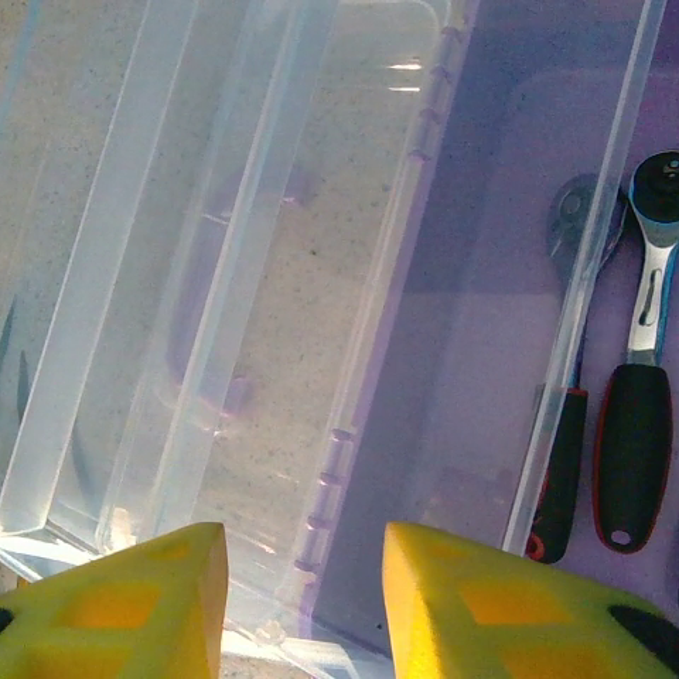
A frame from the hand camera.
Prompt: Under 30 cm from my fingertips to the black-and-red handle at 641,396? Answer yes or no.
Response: yes

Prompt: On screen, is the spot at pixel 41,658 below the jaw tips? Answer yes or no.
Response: yes

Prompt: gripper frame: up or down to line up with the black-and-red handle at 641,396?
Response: down

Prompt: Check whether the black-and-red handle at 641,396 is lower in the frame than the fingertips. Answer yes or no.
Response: no

